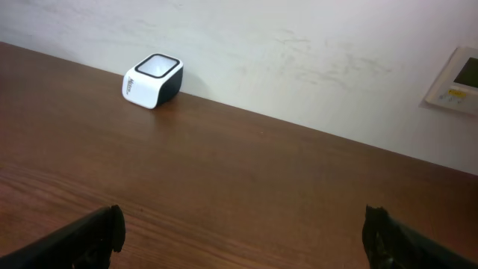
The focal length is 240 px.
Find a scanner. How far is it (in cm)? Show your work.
Location: (153, 81)
Edges: (126, 72), (179, 89)
Apparent span = sqrt((179 - 126)^2 + (89 - 72)^2) = 56 px
Real span: about 12.5 cm
Distance = focal length * real span / apparent span = 240 * 12.5 / 56 = 53.6 cm
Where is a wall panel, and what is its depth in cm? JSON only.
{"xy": [455, 82], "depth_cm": 51.0}
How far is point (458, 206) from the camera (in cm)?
46.7
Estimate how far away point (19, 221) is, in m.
0.248
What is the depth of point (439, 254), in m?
0.061
